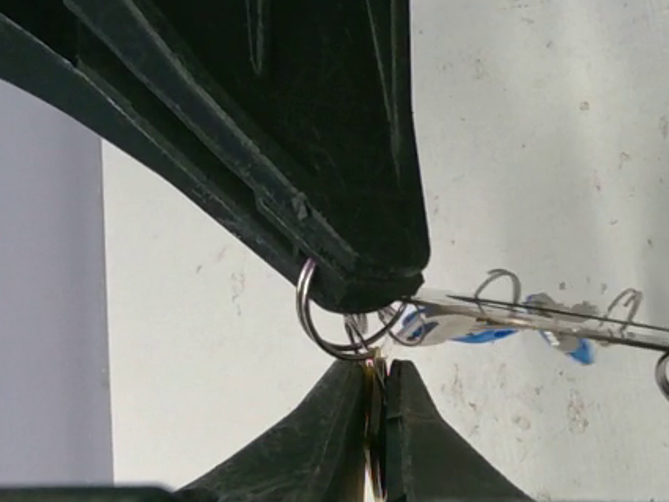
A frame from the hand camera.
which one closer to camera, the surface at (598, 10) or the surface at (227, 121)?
The surface at (227, 121)
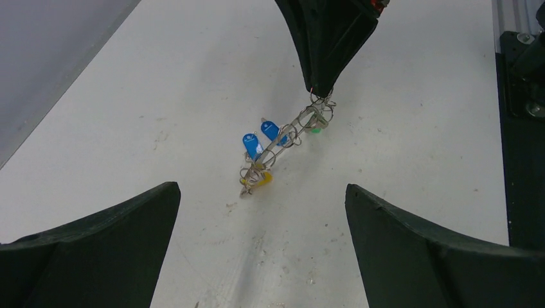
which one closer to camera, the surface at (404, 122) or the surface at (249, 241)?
The surface at (249, 241)
